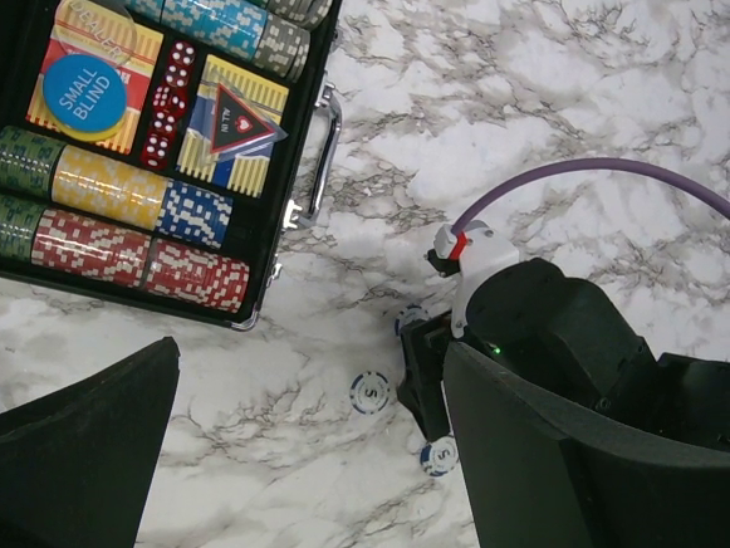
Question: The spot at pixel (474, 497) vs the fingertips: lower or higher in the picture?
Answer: lower

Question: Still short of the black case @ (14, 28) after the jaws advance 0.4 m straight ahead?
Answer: nope

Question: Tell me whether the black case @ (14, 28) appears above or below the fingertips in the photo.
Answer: above

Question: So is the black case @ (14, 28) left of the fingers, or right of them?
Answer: left

